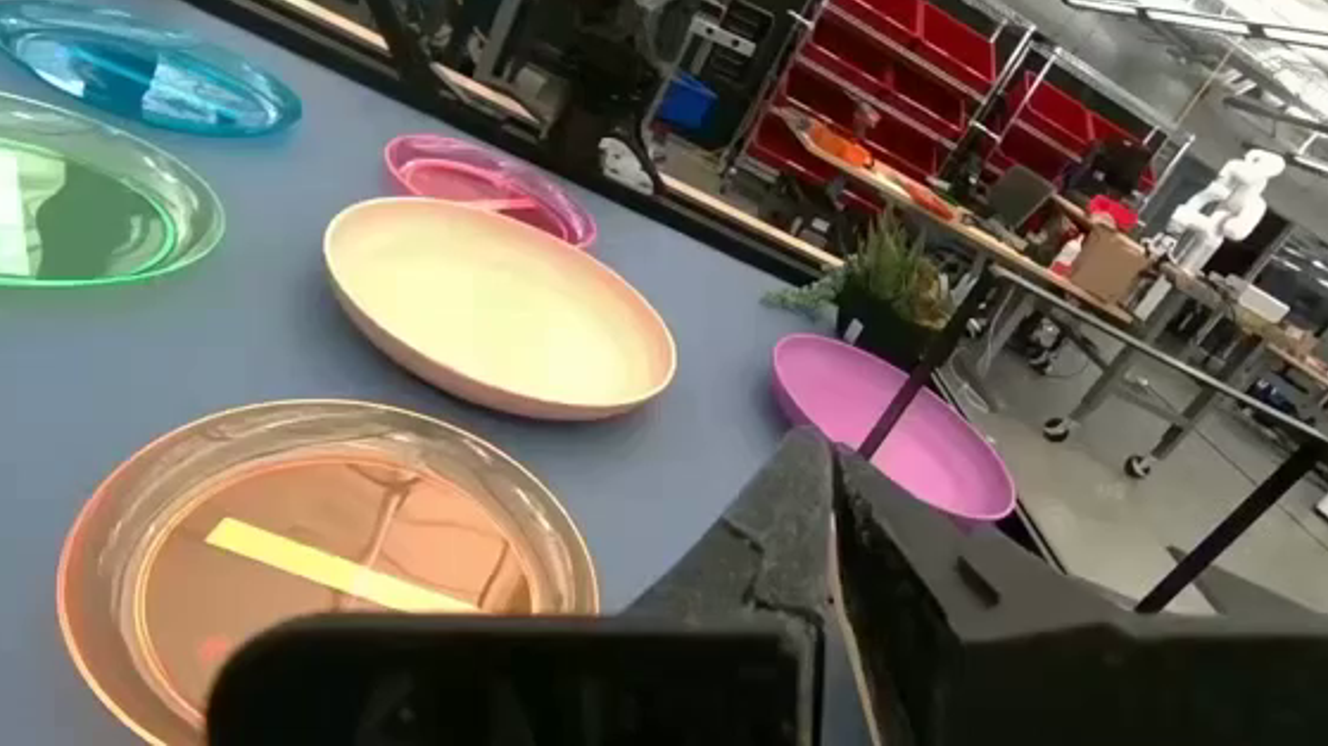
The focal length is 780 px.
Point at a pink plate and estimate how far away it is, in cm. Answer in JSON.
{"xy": [445, 167], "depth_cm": 57.6}
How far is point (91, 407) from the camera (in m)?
0.259
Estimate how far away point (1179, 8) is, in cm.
416.4
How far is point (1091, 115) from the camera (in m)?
4.185
